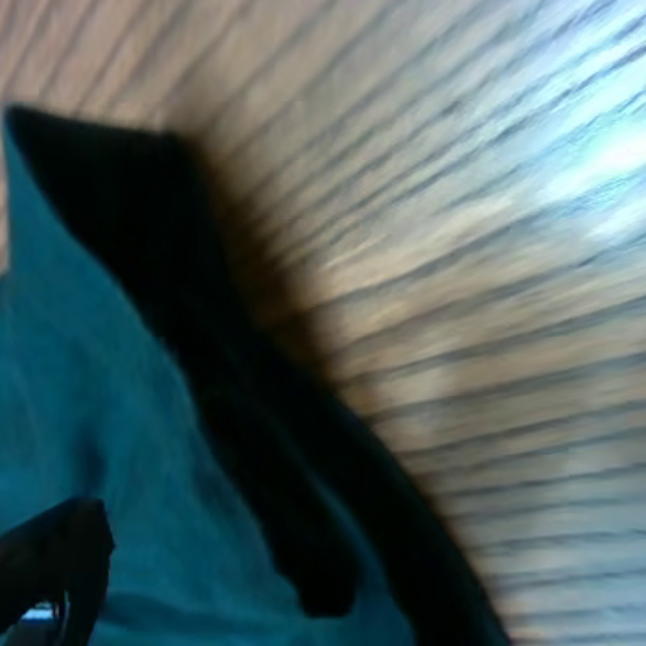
Give me the in-plane correction for aiming the gripper at the dark garment located at (94, 385). Report lengths in m.

Left by 0.062 metres / up by 0.004 metres

Ignoring left-right and up-down, how far ahead of the fingers along the tool axis is the dark garment located at (94, 385)? Report lengths in m.

0.036 metres

